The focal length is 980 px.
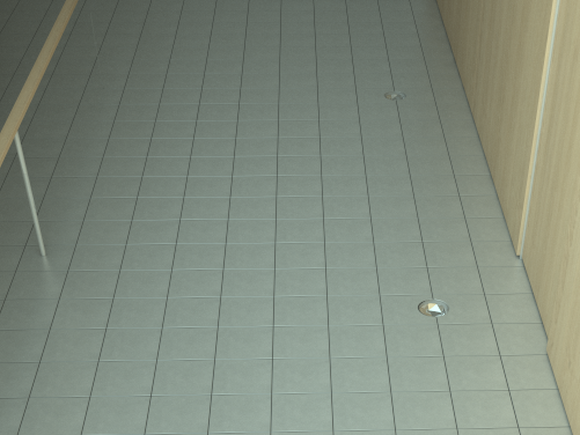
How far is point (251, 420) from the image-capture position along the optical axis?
5.10 metres

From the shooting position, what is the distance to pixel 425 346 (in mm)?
5654

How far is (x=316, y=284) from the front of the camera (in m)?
6.27

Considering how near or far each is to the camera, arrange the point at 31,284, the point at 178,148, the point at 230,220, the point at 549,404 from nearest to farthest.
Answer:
1. the point at 549,404
2. the point at 31,284
3. the point at 230,220
4. the point at 178,148

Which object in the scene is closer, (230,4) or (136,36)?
(136,36)

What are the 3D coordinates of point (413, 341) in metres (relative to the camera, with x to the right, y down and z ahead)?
(0.71, 0.69, 5.70)

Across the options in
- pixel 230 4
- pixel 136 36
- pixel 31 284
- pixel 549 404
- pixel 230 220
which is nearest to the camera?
pixel 549 404

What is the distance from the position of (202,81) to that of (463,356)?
14.4ft

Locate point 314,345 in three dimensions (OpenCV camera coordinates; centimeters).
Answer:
(13, 71, 569)

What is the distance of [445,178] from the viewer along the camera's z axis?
24.6 ft

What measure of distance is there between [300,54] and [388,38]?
0.92 metres

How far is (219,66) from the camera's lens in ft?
31.0

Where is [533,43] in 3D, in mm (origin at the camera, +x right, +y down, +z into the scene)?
(1436, -981, 6267)

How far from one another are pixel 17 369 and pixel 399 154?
3.54 meters

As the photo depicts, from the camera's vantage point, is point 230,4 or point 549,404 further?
point 230,4

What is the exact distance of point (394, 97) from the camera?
884cm

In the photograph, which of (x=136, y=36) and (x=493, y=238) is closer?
(x=493, y=238)

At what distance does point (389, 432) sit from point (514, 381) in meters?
0.84

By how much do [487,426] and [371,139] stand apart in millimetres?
3530

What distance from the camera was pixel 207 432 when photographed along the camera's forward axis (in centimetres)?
502

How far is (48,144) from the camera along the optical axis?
810 cm

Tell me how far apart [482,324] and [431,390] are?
0.73 m

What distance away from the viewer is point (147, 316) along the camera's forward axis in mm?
5991
